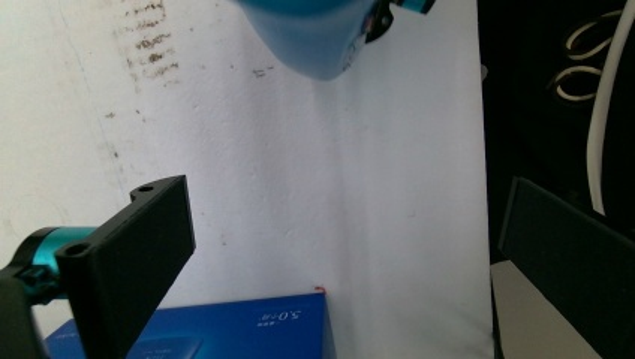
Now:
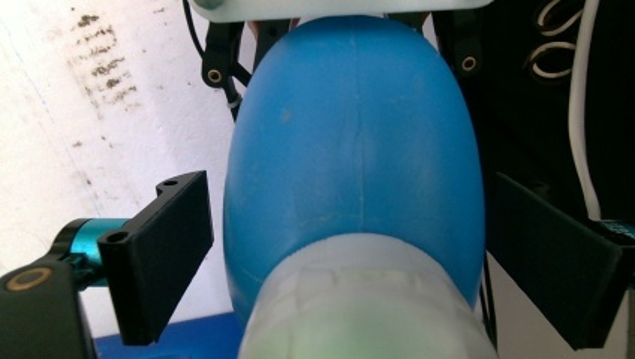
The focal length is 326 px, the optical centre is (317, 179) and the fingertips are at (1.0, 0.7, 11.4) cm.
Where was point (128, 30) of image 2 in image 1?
[178, 7]
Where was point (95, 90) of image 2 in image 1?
[136, 63]
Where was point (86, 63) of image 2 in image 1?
[131, 35]
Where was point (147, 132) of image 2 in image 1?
[183, 110]
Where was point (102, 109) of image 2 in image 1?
[141, 83]
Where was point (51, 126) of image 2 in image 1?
[86, 94]
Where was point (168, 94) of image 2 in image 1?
[209, 75]
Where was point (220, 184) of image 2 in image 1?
[249, 170]
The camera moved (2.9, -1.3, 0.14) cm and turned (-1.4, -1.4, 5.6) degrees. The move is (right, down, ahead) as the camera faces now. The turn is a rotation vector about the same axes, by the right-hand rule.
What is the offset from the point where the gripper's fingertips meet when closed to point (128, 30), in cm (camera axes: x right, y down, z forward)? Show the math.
Match in image 1: (178, 7)
Lens distortion: small
Corrected for the turn = (178, 7) rotated by (1.4, 1.4, -5.6) degrees = (169, 13)
Shift in x = 169 - 128 = 41 px
Pixels from centre = 169 - 317 = -148 px
Depth = (focal length · move right - pixels from centre · move ahead) / shift = (326 · 2.9 - (-148) · 0.14) / 41 = (945.4 - (-20.72)) / 41 = 966.12 / 41 = 23.6 cm
Right of the camera ≈ -13.9 cm
Down from the camera ≈ -10.9 cm
From the fingertips = (right, down, depth) - fingertips = (-13.9, -10.9, 23.6) - (1.0, 0.7, 11.4) = (-14.9, -11.6, 12.2) cm
Between the fingers? no
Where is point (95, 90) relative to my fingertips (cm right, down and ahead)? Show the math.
Match in image 1: (136, 63)
Lens distortion: small
Corrected for the turn = (136, 63) rotated by (1.4, 1.4, -5.6) degrees = (134, 73)
Shift in x = 134 - 95 = 39 px
Pixels from centre = 134 - 317 = -183 px
Depth = (focal length · move right - pixels from centre · move ahead) / shift = (326 · 2.9 - (-183) · 0.14) / 39 = (945.4 - (-25.62)) / 39 = 971.02 / 39 = 24.9 cm
Right of the camera ≈ -17.2 cm
Down from the camera ≈ -6.9 cm
From the fingertips = (right, down, depth) - fingertips = (-17.2, -6.9, 24.9) - (1.0, 0.7, 11.4) = (-18.2, -7.6, 13.5) cm
Between the fingers? no
